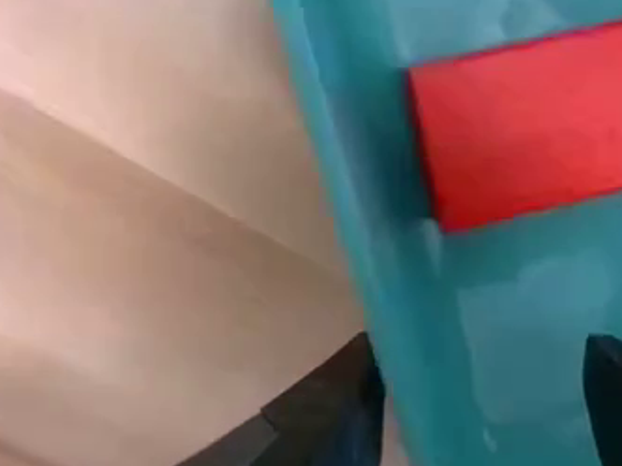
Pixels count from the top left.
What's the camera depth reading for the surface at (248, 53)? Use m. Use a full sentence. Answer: Seen from the camera, the surface at (248, 53) lies at a depth of 0.119 meters.
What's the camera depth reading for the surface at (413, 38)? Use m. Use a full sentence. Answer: Seen from the camera, the surface at (413, 38) lies at a depth of 0.116 meters.
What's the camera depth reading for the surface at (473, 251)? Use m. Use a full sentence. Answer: Seen from the camera, the surface at (473, 251) lies at a depth of 0.127 meters.
